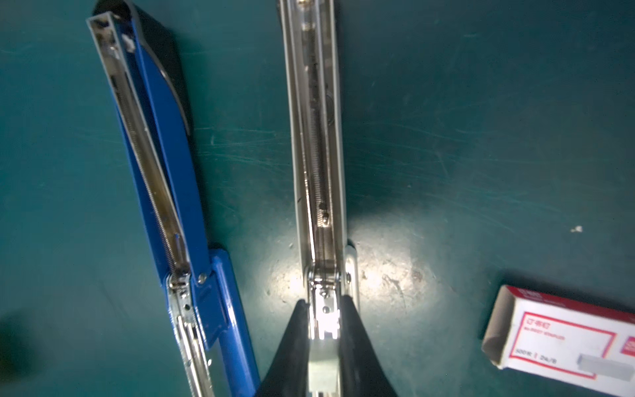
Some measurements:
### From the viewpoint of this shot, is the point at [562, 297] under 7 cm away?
no

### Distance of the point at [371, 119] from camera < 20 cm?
yes

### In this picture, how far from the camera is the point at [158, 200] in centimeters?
12.2

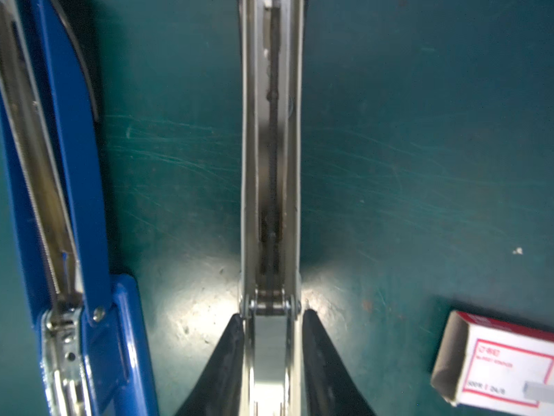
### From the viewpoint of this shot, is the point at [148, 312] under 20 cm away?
yes

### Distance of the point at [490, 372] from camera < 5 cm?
no

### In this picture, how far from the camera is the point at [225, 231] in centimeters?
12.0

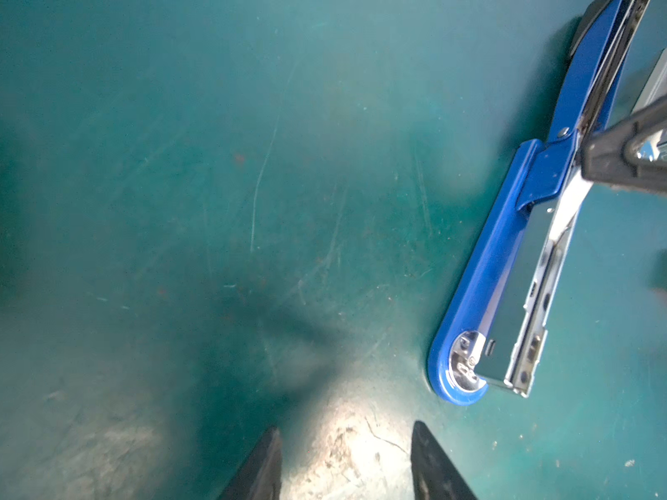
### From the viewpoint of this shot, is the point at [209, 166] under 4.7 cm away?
no

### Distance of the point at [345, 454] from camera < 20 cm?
yes

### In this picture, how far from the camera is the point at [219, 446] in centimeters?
10.0

